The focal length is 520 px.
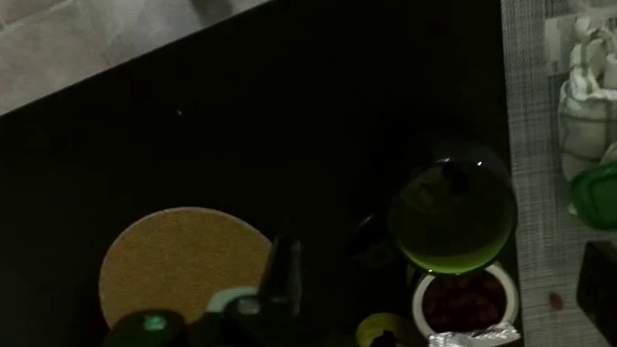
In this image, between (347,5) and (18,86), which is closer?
(347,5)

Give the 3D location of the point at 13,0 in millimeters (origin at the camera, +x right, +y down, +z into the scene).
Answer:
(-621, -365, 1171)

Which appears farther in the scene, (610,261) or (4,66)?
(4,66)

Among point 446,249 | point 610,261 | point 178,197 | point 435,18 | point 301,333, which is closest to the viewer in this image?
point 301,333

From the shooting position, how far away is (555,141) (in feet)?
1.435

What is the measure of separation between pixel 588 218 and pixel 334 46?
257 mm

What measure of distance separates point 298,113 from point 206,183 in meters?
0.103

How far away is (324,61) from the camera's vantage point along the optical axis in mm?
431

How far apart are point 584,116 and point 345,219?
211 millimetres

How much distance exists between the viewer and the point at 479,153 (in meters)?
0.344

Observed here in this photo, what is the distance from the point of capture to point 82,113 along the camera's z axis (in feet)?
1.504

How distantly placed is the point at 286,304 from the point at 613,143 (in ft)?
1.202

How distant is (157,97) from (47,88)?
902 millimetres

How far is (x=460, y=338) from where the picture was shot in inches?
16.47

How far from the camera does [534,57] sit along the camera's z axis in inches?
16.54

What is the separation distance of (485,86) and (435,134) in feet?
0.265

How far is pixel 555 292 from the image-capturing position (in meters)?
0.472

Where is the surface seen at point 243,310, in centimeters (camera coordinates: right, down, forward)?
(-1.4, 3.0, 11.3)

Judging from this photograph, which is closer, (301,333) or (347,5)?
(301,333)

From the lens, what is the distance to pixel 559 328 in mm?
479

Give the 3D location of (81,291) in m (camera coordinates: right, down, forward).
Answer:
(-0.215, 0.113, 0.506)

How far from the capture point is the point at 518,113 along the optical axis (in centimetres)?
43.3

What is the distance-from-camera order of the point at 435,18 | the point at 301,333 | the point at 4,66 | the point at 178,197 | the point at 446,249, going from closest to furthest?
the point at 301,333 → the point at 446,249 → the point at 435,18 → the point at 178,197 → the point at 4,66
